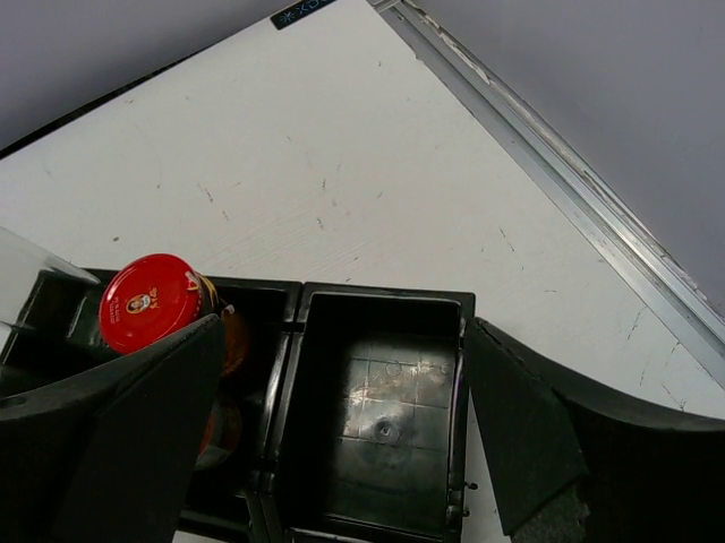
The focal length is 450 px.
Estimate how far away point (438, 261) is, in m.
0.389
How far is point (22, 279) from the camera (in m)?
0.280
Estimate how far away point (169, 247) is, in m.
0.455
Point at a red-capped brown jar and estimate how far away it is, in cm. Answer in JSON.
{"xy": [156, 294], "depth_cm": 26.3}
